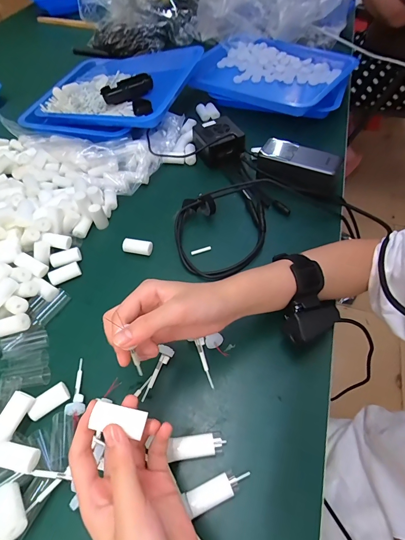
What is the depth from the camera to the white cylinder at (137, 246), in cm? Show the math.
Edges: (122, 244), (152, 249)
Physical size parallel to the image plane ≈ 4.7 cm
Size in pixels = √((152 − 122)² + (249 − 244)²) = 30 px
Focal length ≈ 300 px
Depth = focal length × physical size ÷ size in pixels = 300 × 4.7 ÷ 30 = 47.0 cm
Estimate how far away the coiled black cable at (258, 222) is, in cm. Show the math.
Edges: (223, 187), (223, 279)
Physical size parallel to the image plane ≈ 14.2 cm
Size in pixels = 279 − 187 = 92 px
Depth = focal length × physical size ÷ size in pixels = 300 × 14.2 ÷ 92 = 46.3 cm
